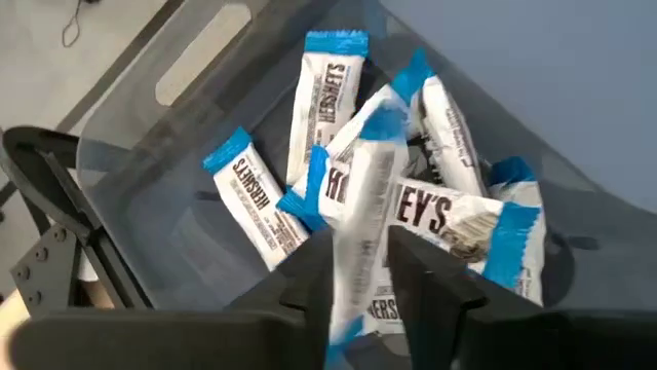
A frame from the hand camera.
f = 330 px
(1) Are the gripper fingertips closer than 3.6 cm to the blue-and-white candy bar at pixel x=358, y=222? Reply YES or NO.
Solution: YES
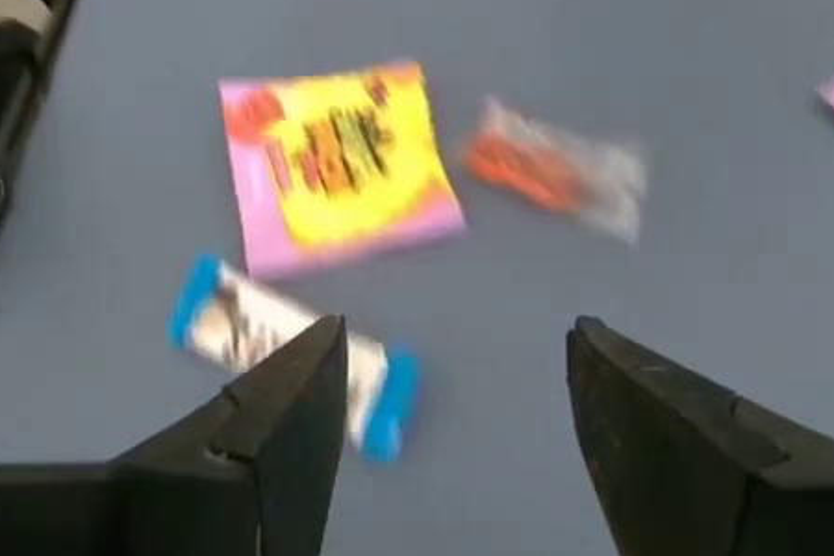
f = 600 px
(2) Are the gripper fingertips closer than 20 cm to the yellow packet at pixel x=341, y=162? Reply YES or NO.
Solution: YES
